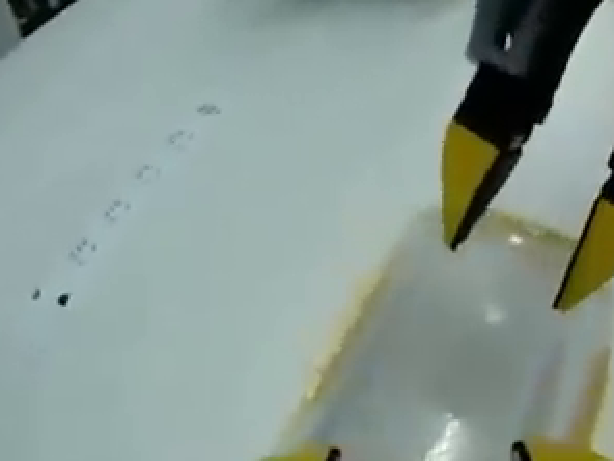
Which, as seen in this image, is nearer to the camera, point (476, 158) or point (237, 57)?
point (476, 158)

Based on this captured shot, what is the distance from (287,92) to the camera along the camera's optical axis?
0.398m

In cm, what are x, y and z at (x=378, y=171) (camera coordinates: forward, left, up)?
(32.3, -5.2, 4.4)

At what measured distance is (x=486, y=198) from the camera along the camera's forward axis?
0.501 feet

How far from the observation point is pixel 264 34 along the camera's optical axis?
1.562ft

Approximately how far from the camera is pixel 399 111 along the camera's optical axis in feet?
1.188

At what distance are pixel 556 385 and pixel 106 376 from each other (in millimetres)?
275

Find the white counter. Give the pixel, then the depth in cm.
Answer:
(106, 283), 29.6 cm

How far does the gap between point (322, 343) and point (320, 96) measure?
231 mm

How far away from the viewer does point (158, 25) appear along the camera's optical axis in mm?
543

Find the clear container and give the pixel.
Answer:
(455, 418)

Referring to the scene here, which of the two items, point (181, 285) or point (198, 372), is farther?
point (181, 285)

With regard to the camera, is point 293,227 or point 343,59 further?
point 343,59

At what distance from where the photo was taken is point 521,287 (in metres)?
0.249

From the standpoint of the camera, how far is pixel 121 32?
0.559 meters

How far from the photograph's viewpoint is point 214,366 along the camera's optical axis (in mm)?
249

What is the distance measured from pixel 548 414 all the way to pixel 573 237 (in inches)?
5.05

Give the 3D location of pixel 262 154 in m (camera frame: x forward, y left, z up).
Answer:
(0.349, 0.037, 0.060)

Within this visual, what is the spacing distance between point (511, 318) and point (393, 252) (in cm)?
8.6
